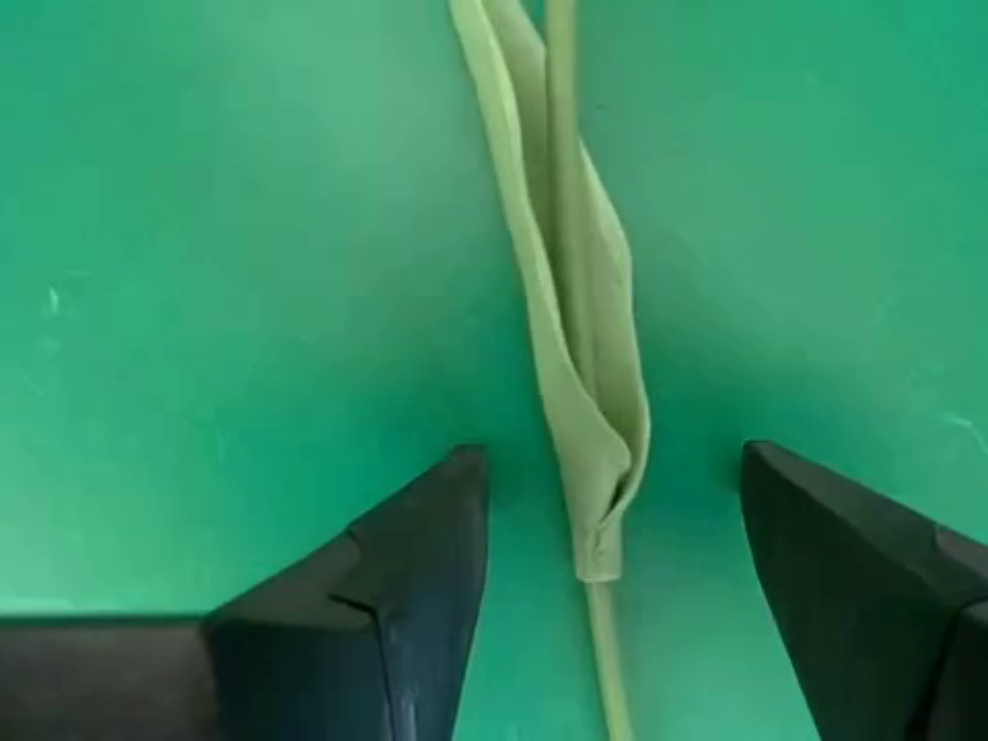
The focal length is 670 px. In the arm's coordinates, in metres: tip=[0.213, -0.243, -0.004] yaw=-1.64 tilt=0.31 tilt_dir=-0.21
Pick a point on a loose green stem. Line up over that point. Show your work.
Loose green stem: pixel (585, 371)
Going straight down, the gripper lands at: (605, 478)
Offset right in the image ≈ -0.003 m
Offset up in the image ≈ 0.018 m
Image right, in the arm's axes = (cos(yaw), sin(yaw)) = (cos(-1.64), sin(-1.64)) = (-0.069, -0.998)
Image up, in the arm's axes = (-sin(yaw), cos(yaw)) = (0.998, -0.069)
Move = offset right · image right + offset up · image up = -0.003 · (-0.069, -0.998) + 0.018 · (0.998, -0.069) = (0.018, 0.002) m
Goal = tip + move = (0.213, -0.243) + (0.018, 0.002) = (0.231, -0.241) m
Length of the move = √(0.018² + 0.002²) = 0.018 m
Already lined up (within 0.02 m)? 0.018 < 0.02, so yes
